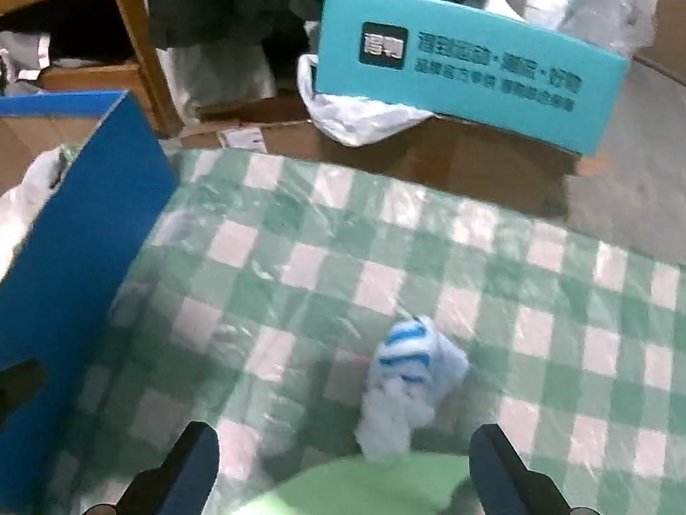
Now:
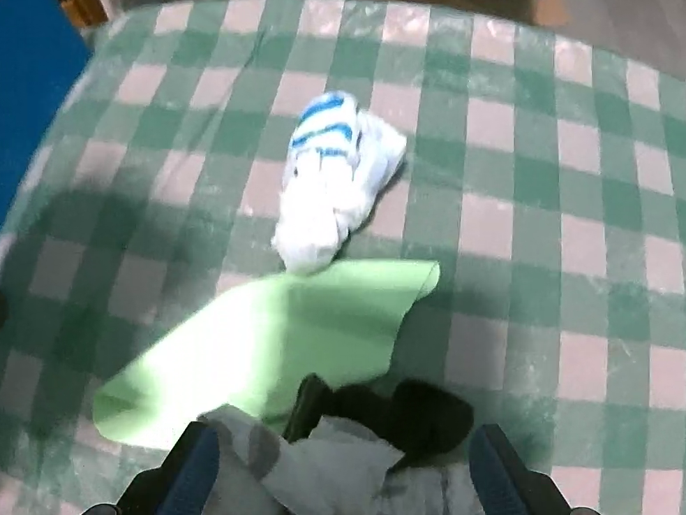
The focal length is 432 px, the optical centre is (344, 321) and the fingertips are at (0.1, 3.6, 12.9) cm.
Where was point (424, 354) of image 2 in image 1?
out of view
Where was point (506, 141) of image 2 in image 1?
[544, 348]
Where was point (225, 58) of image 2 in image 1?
[314, 233]
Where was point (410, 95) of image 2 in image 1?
[471, 300]
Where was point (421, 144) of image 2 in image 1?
[475, 350]
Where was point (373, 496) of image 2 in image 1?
out of view
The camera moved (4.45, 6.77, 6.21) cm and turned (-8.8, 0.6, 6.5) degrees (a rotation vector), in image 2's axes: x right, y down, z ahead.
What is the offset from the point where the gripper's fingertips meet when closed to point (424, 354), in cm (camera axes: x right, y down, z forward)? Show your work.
In image 1: out of view, so can't triangulate
Estimated depth ≈ 20.7 cm
Right of the camera = (x - centre x) × depth / focal length = (424 - 344) × 20.7 / 432 = 3.8 cm
Down from the camera = (y - centre y) × depth / focal length = (354 - 321) × 20.7 / 432 = 1.6 cm
Offset = (right, down, depth) - fingertips = (3.8, 1.6, 20.7) - (0.1, 3.6, 12.9) = (3.7, -2.0, 7.8) cm
Between the fingers? no
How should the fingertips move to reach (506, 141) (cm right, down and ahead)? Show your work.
In image 1: (544, 348)
Lens distortion: too large to triangulate
Estimated depth ≈ 23.2 cm
Right of the camera ≈ 9.8 cm
Down from the camera ≈ -10.9 cm
Offset = (right, down, depth) - fingertips = (9.8, -10.9, 23.2) - (0.1, 3.6, 12.9) = (9.7, -14.5, 10.3) cm
Between the fingers? no
